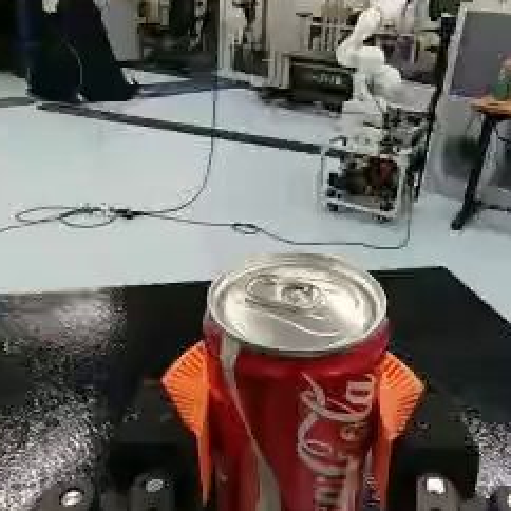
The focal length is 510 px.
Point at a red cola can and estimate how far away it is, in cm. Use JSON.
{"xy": [294, 322], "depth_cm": 14.8}
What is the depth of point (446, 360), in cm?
43.2
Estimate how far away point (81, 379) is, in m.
0.388
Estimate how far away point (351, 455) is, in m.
0.160
